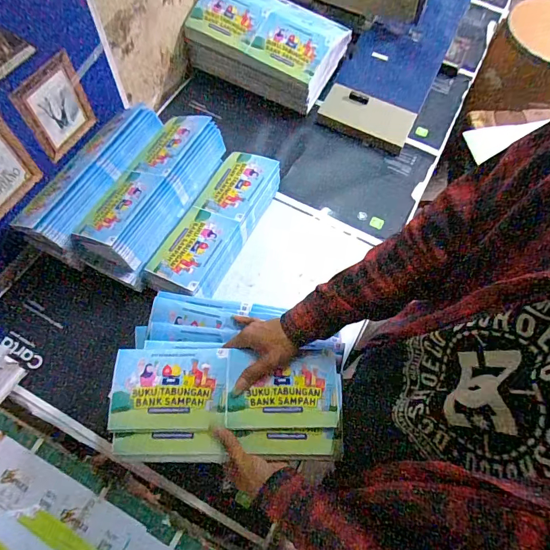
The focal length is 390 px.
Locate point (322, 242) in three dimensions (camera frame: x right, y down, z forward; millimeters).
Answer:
(93, -61, 784)

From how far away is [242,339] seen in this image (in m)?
0.549

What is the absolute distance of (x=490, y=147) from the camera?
1201mm

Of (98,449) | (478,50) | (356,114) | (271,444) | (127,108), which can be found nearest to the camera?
(271,444)

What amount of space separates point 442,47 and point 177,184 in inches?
34.96

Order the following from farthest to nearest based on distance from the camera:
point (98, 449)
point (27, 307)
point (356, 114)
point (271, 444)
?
point (356, 114) > point (27, 307) > point (98, 449) > point (271, 444)

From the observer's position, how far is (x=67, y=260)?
2.340 ft

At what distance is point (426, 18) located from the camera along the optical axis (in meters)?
1.044

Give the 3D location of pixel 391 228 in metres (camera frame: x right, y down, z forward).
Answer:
(0.237, -0.091, 0.805)

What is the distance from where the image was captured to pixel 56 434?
0.585 m

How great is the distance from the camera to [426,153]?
35.56 inches

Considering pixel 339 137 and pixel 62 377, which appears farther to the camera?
pixel 339 137

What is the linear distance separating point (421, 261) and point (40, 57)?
0.625m

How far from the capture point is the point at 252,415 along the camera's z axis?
52.1 centimetres

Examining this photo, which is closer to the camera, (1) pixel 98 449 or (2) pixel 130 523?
(2) pixel 130 523

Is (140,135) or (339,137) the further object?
(339,137)

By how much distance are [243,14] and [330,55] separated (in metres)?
0.207

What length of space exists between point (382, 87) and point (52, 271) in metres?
0.975

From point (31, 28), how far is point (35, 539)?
680mm

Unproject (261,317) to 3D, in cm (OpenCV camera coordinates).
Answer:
(-2.4, 7.1, 63.1)

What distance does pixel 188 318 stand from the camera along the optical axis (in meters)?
0.613

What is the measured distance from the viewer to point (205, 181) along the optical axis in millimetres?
751

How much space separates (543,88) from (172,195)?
66.88 inches
